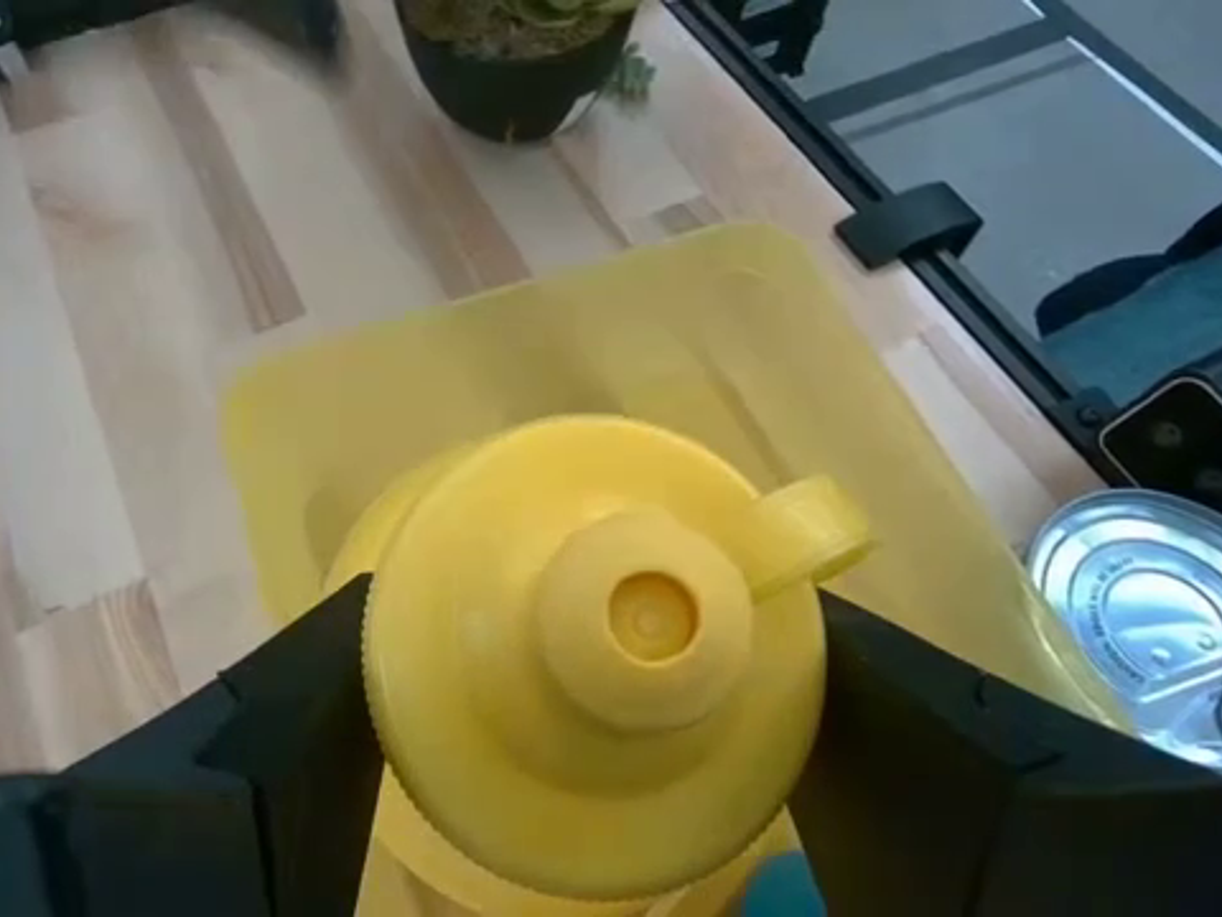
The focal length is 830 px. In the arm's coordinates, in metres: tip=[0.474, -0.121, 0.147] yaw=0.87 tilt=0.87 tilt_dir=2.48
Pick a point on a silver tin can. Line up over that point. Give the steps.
Silver tin can: at (1177, 627)
Where the gripper would land: (582, 609)
Error right in the image ≈ 0.178 m
Error up in the image ≈ 0.039 m (measured in the arm's xy plane; from this camera angle, the point appears below the landing spot)
Image right, in the arm's axes = (cos(yaw), sin(yaw)) = (cos(0.87), sin(0.87)) = (0.645, 0.764)
Image up, in the arm's axes = (-sin(yaw), cos(yaw)) = (-0.764, 0.645)
Move = error right * image right + error up * image up = 0.178 * (0.645, 0.764) + 0.039 * (-0.764, 0.645) = (0.085, 0.161) m
Goal = tip + move = (0.474, -0.121) + (0.085, 0.161) = (0.559, 0.040) m
Length of the move = sqrt(0.085^2 + 0.161^2) = 0.182 m
Lined up to begin with (within 0.02 m)? 0.182 >= 0.02, so no
